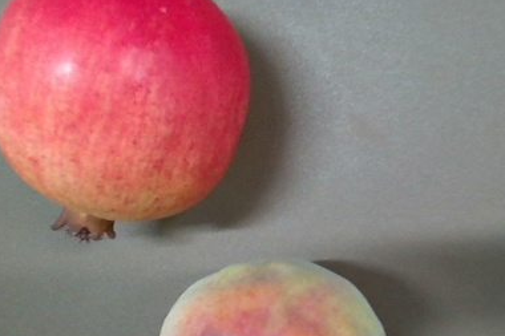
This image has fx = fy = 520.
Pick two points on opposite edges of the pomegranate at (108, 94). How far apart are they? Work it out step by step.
Physical span ≈ 7.4 cm
Opposite edges: (10, 162), (224, 14)
Span in pixels = √((224 - 10)² + (162 - 14)²) = 260 px
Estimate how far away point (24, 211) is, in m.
0.217
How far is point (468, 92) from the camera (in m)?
0.181
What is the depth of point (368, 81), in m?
0.187
